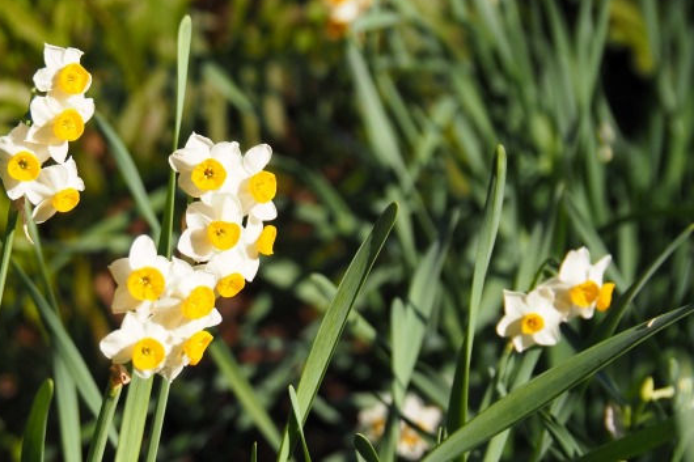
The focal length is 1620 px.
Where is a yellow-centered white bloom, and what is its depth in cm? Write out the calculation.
Pixel: (139, 278)
Edges: (131, 310), (149, 237)
Apparent size = sqrt((149 - 131)^2 + (310 - 237)^2) = 75 px
Actual size: about 3.2 cm
Distance = focal length * actual size / apparent size = 1620 * 3.2 / 75 = 69.1 cm
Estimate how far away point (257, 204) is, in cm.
72.9
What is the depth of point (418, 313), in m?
0.932
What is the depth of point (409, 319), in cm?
92.4
